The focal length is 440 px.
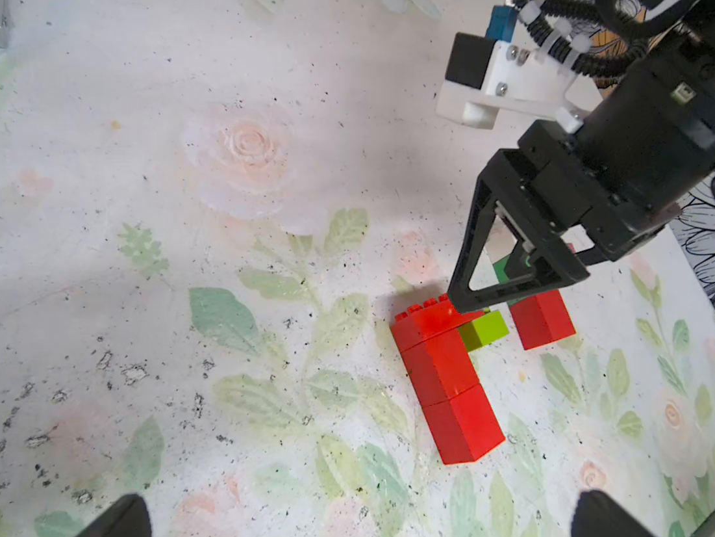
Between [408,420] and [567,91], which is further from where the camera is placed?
[408,420]

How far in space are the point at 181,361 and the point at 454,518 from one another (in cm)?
19.7

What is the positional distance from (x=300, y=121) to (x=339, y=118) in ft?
0.128

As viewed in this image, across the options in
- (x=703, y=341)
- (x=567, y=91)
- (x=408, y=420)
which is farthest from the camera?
(x=703, y=341)

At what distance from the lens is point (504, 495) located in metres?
0.309

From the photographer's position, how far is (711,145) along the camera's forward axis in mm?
177

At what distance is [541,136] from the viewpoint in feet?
0.653

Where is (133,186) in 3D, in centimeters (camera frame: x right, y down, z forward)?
(-13.8, -4.7, 27.5)

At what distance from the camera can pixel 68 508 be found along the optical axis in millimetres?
203

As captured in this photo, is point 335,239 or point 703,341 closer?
point 335,239

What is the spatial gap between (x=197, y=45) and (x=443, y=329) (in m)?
0.273

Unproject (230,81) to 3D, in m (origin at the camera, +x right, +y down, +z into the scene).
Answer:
(-0.097, -0.135, 0.342)

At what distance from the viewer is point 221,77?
0.340 metres

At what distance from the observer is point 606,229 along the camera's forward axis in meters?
0.184

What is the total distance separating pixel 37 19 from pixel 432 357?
329 millimetres

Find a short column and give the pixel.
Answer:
(447, 368)

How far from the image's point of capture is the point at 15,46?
27.7 centimetres

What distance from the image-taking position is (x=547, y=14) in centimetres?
23.0
